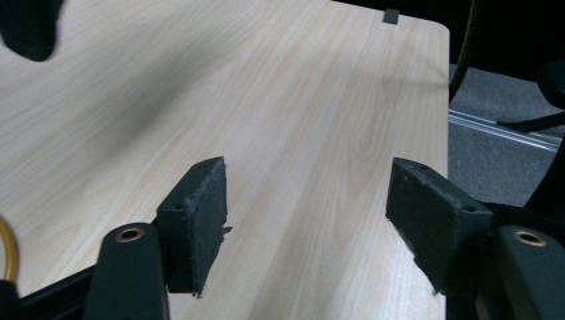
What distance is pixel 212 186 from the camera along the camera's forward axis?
8.6 cm

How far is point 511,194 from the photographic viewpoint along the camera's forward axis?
1.11 m

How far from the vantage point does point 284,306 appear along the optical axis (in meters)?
0.17

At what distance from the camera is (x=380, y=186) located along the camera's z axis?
0.749 ft

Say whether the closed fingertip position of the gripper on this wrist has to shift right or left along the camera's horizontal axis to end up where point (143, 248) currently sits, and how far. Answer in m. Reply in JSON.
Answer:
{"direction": "left", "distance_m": 0.040}

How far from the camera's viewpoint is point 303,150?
0.25 meters

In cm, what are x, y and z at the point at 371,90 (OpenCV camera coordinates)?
(9.5, -7.6, 31.2)

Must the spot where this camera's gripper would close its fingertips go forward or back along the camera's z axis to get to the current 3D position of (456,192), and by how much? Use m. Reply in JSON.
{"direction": "back", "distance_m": 0.038}

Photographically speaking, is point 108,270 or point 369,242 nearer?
point 108,270

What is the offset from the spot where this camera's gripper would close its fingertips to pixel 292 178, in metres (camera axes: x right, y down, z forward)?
(-0.002, 0.007, 0.115)

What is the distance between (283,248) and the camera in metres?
0.19

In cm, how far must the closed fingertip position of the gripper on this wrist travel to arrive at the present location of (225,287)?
10.1

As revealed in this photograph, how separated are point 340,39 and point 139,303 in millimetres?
392

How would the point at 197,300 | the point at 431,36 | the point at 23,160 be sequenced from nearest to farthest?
1. the point at 197,300
2. the point at 23,160
3. the point at 431,36

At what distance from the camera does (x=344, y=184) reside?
0.23 meters

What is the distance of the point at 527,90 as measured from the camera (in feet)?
5.14

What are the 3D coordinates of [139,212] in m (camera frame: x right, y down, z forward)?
(-0.101, 0.037, 0.202)

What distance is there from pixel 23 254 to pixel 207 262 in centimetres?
17.4

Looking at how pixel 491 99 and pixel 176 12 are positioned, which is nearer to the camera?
pixel 176 12

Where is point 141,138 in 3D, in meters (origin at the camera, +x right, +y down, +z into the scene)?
(-0.121, -0.019, 0.248)

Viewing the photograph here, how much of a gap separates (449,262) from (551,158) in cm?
162.9

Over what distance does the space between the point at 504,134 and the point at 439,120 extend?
1368 mm

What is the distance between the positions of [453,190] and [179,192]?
0.07 m

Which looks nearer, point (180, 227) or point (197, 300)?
point (180, 227)

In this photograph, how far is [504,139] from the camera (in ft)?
4.29

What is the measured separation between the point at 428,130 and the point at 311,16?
0.25 meters

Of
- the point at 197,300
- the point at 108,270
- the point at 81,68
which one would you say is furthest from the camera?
the point at 81,68
